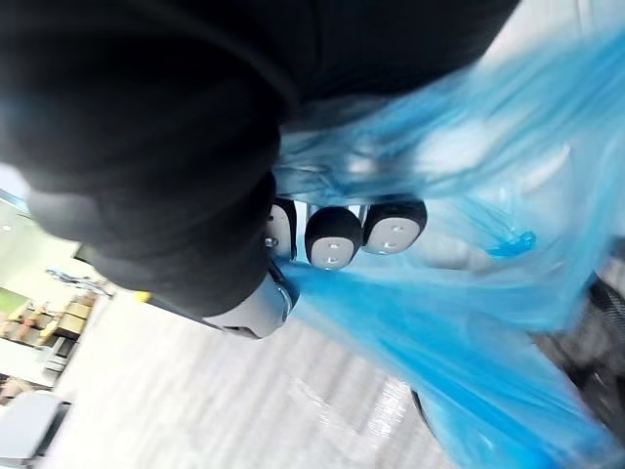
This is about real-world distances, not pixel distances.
[INFO] the point at 100,134 to the point at 128,284 dist: 46 millimetres
[INFO] the point at 346,243 depth from viewpoint: 118 millimetres
[INFO] the point at 128,284 or the point at 567,27 in front: The point at 128,284
[INFO] farther one between the point at 231,208 and the point at 192,106: The point at 231,208
[INFO] lens-to-point at 100,134 distance: 51 millimetres
[INFO] estimated depth of the point at 203,152: 60 millimetres
